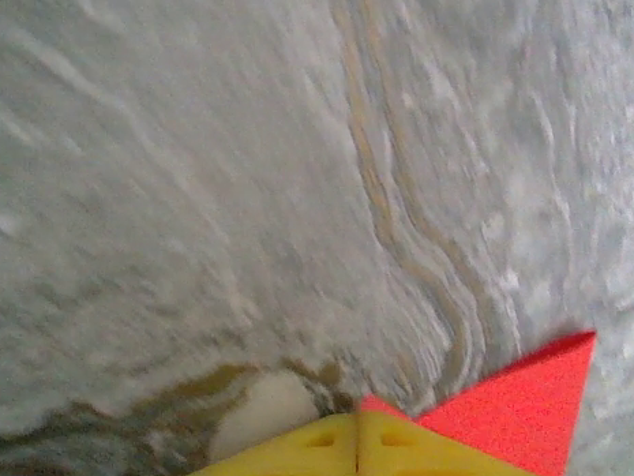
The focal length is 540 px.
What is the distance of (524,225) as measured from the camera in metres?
0.105

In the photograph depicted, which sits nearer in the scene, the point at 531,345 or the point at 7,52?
the point at 7,52

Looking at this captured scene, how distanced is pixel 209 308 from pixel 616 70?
0.096 metres

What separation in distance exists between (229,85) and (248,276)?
0.025 m

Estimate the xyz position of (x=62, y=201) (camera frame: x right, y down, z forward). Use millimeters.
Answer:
(-26, -4, 56)

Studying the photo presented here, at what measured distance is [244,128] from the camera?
6.5cm

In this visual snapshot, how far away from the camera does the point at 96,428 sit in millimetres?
66

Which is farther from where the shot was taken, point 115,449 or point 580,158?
point 580,158

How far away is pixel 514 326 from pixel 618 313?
5.1 cm

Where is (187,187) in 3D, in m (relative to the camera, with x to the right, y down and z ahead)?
(-0.015, -0.006, 0.064)

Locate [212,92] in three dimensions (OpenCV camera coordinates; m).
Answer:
(-0.012, -0.017, 0.062)

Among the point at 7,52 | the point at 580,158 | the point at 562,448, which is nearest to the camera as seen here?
the point at 7,52

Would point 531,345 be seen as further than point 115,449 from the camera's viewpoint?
Yes

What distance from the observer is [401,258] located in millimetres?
88

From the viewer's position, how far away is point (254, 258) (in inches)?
2.82

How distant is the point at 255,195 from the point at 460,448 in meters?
0.045

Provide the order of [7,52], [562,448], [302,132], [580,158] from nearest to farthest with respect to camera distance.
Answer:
[7,52], [302,132], [580,158], [562,448]

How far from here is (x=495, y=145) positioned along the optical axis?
0.305ft

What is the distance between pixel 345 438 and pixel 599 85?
86 millimetres

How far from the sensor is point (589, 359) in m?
0.138

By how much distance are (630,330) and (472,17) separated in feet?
0.388

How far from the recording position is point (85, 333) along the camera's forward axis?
0.062 meters

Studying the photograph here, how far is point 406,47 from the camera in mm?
76
